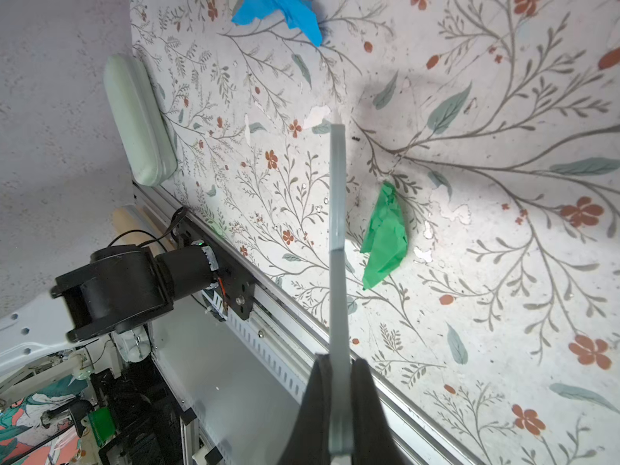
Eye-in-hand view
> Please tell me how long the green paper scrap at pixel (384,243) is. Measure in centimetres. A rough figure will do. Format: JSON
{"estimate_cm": 7}
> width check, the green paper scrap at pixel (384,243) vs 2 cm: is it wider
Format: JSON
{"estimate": true}
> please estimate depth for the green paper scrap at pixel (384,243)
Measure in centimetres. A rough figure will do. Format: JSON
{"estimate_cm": 20}
